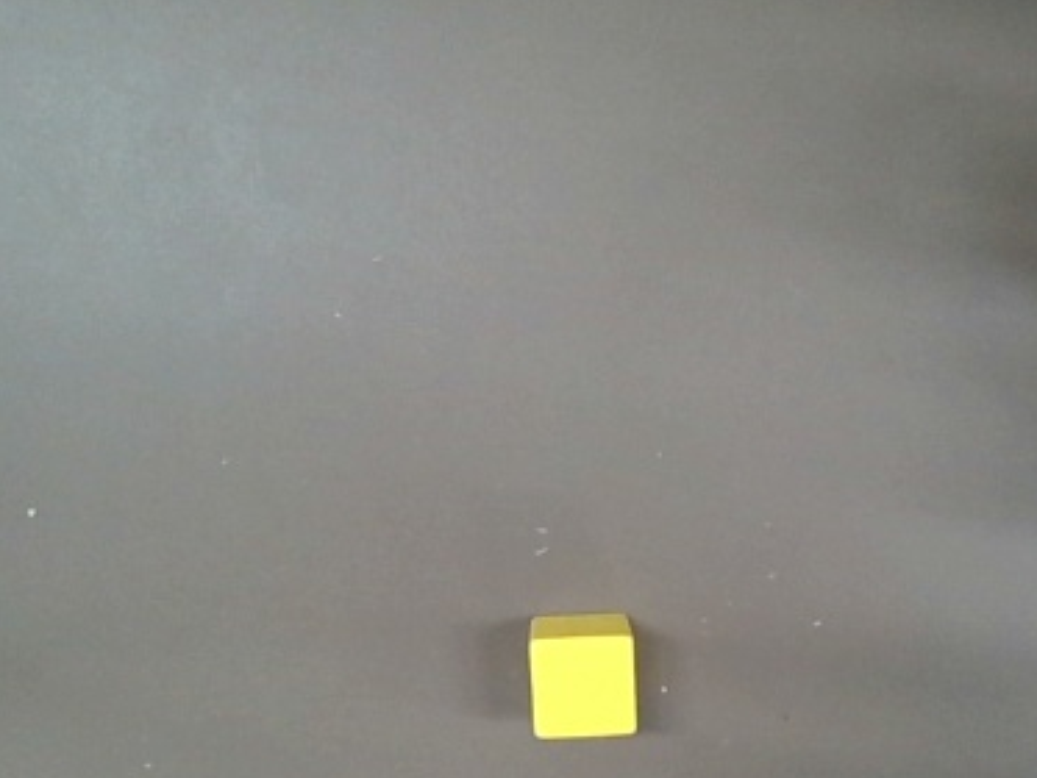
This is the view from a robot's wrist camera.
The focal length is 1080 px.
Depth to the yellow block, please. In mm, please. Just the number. 518
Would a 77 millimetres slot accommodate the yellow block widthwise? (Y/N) Y.
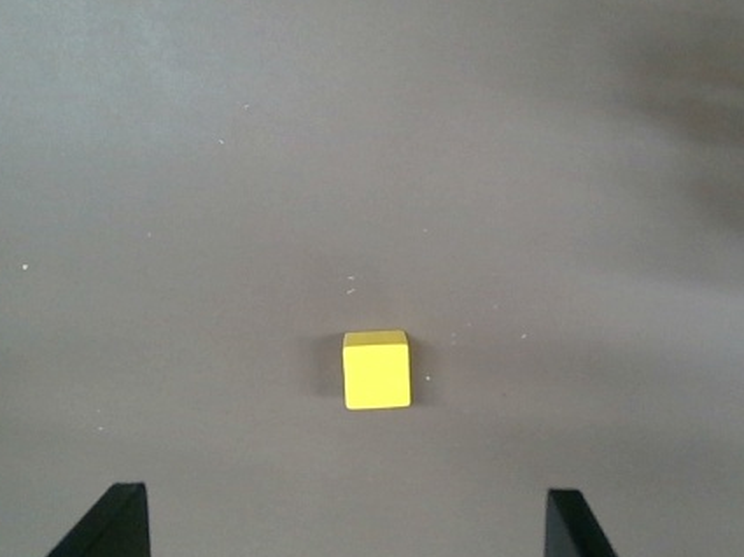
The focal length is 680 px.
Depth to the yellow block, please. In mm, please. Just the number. 519
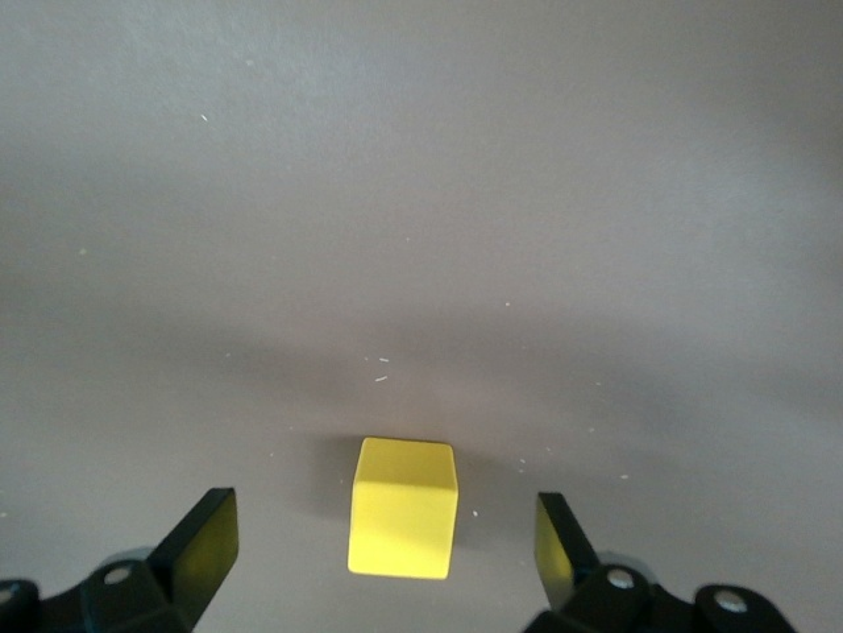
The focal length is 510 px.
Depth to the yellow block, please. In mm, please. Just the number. 249
